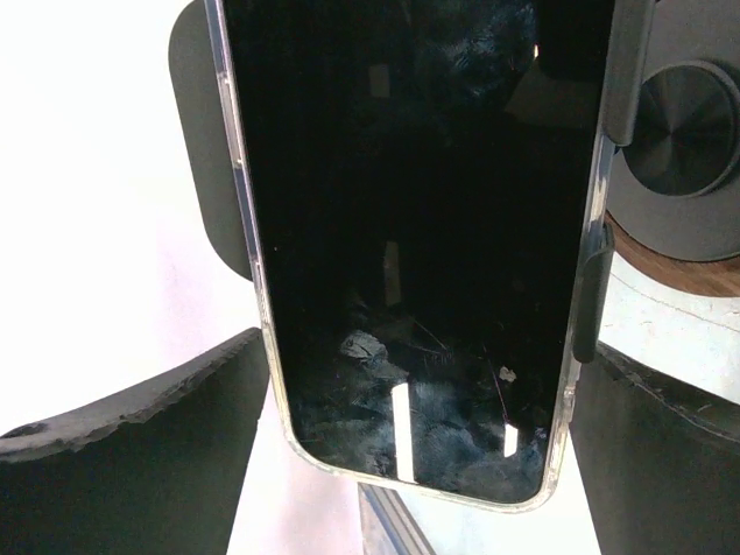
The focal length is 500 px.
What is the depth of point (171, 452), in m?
0.091
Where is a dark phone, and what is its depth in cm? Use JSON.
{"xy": [420, 102], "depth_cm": 9.1}
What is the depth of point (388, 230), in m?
0.103
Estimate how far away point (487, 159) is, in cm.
9.2
